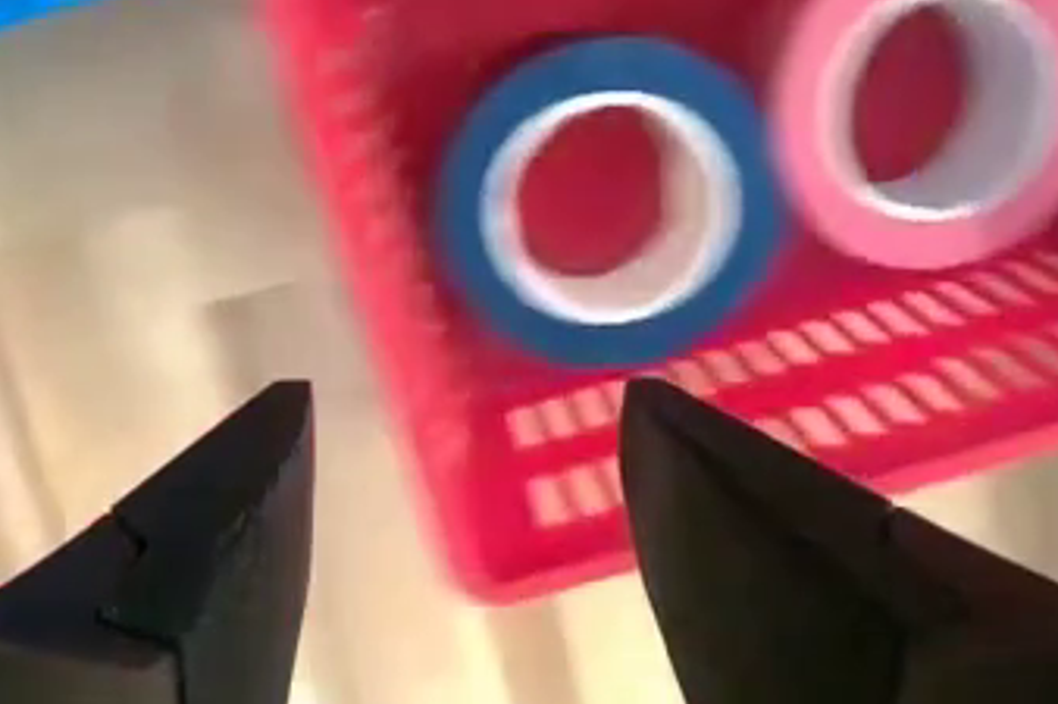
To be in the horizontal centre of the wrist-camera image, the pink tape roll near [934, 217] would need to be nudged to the left.
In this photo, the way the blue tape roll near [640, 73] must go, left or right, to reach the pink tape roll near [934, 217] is right.
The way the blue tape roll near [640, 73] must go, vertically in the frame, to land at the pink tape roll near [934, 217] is down.
